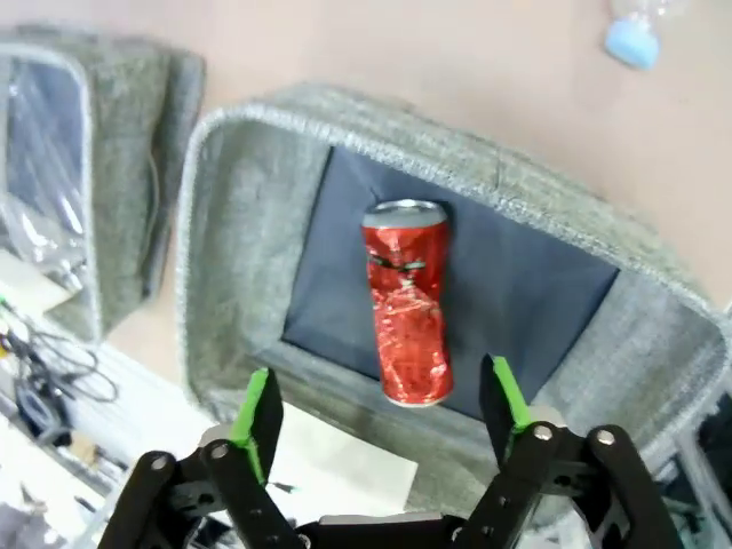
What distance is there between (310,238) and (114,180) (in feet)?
0.449

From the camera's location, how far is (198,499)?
0.093m

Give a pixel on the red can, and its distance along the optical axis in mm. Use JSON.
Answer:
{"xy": [406, 315], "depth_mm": 246}

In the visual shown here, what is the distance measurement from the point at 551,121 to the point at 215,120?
192mm

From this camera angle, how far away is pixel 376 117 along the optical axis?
192 millimetres

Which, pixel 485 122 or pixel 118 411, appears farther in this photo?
pixel 118 411

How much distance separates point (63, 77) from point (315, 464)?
39.4 cm

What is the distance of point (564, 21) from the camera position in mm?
197

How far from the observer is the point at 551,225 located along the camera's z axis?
0.144m

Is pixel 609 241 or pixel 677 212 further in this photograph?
pixel 677 212

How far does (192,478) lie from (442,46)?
24.9 cm

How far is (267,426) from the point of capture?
0.126 metres

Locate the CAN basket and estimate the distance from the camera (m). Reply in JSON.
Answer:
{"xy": [230, 137], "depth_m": 0.186}

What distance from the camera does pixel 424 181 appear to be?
255 millimetres

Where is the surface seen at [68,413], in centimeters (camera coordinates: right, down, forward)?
(-65.4, 28.8, 71.2)

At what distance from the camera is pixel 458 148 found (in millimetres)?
188

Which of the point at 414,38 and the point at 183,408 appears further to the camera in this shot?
the point at 183,408

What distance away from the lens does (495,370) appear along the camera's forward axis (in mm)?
130

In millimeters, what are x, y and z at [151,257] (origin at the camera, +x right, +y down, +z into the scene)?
(-177, -20, 311)
